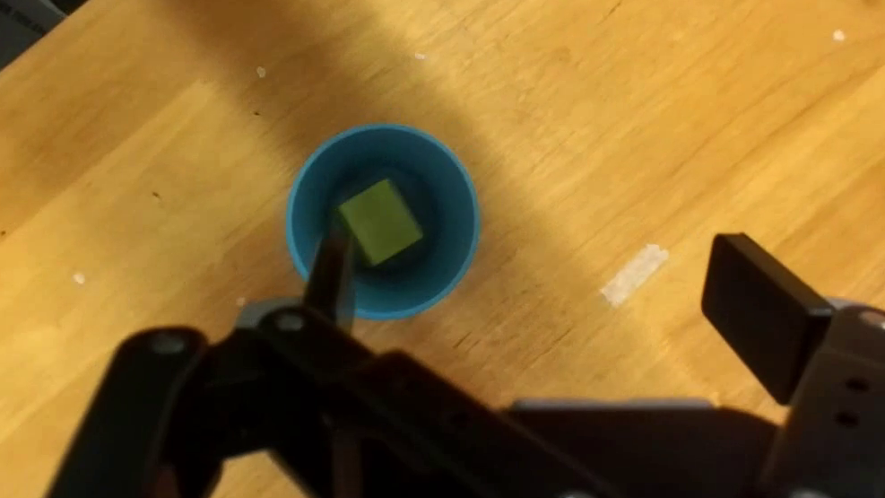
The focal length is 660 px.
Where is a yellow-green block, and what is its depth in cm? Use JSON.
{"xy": [377, 214], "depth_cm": 28.4}
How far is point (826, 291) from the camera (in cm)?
34.5
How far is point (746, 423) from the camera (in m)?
0.095
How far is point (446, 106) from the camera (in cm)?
34.2
